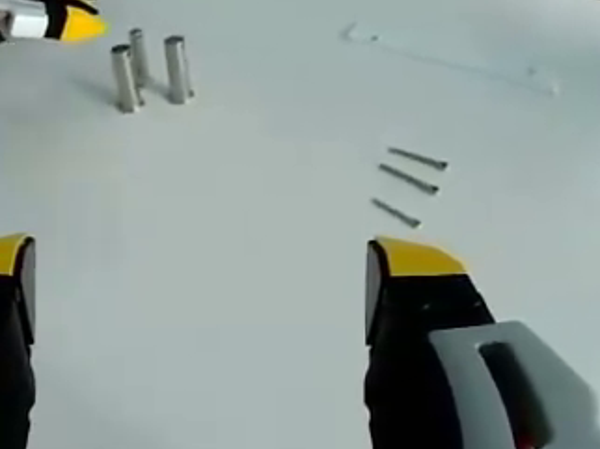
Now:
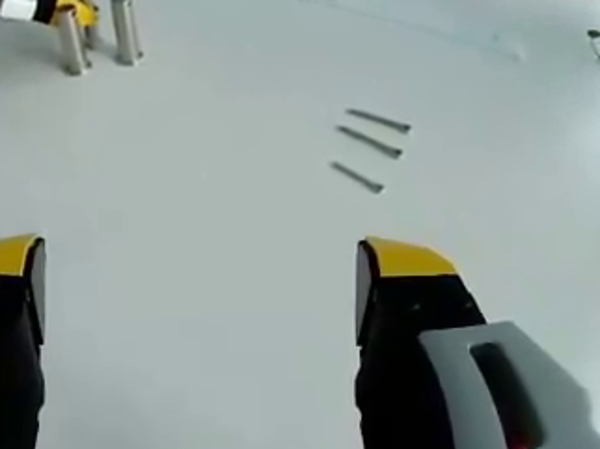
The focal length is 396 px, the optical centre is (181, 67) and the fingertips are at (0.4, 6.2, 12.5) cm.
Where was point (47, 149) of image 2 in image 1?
[98, 182]
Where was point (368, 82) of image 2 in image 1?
[406, 121]
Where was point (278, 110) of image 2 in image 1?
[321, 150]
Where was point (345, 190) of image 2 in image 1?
[384, 225]
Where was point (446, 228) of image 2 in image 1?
[480, 261]
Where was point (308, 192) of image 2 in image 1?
[345, 229]
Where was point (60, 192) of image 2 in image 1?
[102, 222]
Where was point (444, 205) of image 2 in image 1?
[477, 239]
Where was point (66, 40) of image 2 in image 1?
[120, 79]
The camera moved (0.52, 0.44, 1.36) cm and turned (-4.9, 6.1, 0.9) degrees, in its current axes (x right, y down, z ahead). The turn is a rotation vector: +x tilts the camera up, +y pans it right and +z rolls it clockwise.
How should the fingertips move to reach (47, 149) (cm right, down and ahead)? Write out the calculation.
Match in image 1: (98, 182)
Lens distortion: too large to triangulate
Estimated depth ≈ 27.7 cm
Right of the camera ≈ -9.9 cm
Down from the camera ≈ 6.1 cm
Offset = (right, down, depth) - fingertips = (-9.9, 6.1, 27.7) - (0.4, 6.2, 12.5) = (-10.3, -0.1, 15.2) cm
Between the fingers? no
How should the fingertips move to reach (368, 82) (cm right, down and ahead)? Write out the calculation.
Match in image 1: (406, 121)
Lens distortion: too large to triangulate
Estimated depth ≈ 32.0 cm
Right of the camera ≈ 16.4 cm
Down from the camera ≈ 1.4 cm
Offset = (right, down, depth) - fingertips = (16.4, 1.4, 32.0) - (0.4, 6.2, 12.5) = (16.0, -4.8, 19.5) cm
Between the fingers? no
